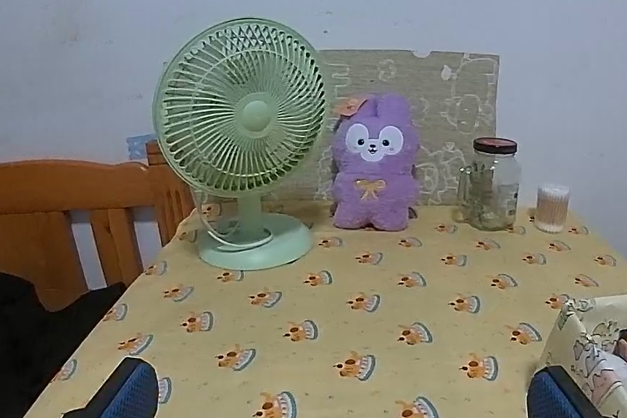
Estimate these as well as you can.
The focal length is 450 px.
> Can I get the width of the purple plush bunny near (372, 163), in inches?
5.3 in
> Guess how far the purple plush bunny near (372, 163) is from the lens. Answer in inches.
27.1 in
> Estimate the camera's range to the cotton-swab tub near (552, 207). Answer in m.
0.682 m
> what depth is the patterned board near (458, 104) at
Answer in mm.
747 mm
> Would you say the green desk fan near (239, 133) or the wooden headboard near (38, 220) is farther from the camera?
the wooden headboard
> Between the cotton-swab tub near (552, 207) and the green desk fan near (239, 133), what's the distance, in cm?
50.9 cm
